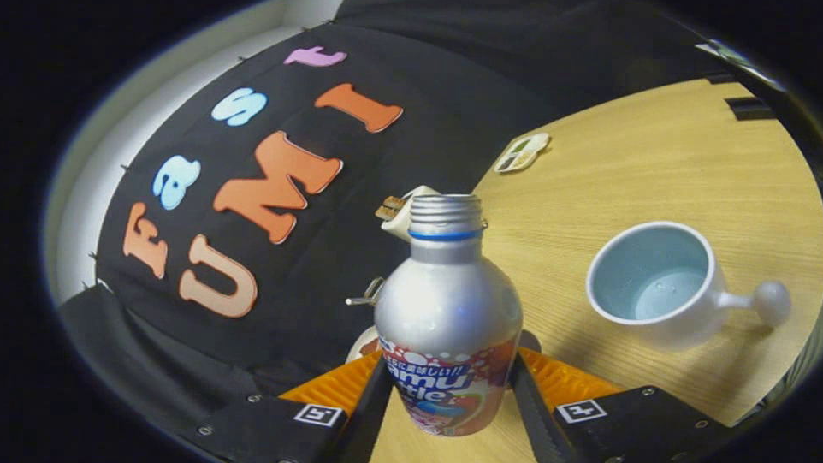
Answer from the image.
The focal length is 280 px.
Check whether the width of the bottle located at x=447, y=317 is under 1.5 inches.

Nope.

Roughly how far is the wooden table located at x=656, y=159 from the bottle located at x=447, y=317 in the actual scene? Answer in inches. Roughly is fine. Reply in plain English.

They're about 11 inches apart.

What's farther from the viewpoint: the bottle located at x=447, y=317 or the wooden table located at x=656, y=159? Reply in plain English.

Probably the wooden table.

